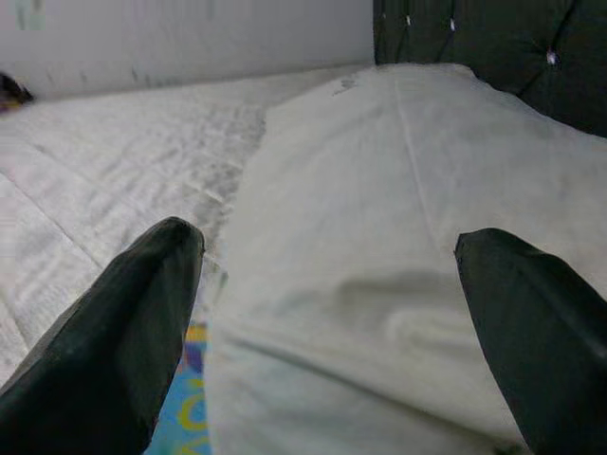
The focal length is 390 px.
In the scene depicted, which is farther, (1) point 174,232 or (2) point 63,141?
(2) point 63,141

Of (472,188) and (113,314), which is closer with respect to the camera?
(113,314)

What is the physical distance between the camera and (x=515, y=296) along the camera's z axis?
78mm

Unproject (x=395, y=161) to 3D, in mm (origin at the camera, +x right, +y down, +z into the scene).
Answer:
(59, -40, 249)

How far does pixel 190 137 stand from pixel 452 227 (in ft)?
2.563

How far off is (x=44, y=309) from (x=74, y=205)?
10.49 inches

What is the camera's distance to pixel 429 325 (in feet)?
0.555

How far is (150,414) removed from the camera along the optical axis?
0.072 meters

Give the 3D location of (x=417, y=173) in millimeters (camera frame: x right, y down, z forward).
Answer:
(68, -30, 232)

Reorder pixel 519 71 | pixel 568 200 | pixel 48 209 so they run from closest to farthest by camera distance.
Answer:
1. pixel 568 200
2. pixel 519 71
3. pixel 48 209

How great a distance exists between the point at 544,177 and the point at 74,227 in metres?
0.590

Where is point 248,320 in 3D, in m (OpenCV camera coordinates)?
(-0.031, 0.053, 0.212)

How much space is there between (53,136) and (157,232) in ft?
3.740

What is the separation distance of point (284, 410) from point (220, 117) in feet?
2.992

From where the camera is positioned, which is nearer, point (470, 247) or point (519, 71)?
point (470, 247)

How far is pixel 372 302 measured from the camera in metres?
0.183

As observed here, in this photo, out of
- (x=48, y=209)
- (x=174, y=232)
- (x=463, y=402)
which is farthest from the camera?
(x=48, y=209)

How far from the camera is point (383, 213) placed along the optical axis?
8.44 inches

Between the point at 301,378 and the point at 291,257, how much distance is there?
0.219 feet

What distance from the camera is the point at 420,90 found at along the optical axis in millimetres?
342

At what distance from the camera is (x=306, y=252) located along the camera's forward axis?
21.8 cm

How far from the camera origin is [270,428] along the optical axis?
0.191 m

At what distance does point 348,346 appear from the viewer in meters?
0.180
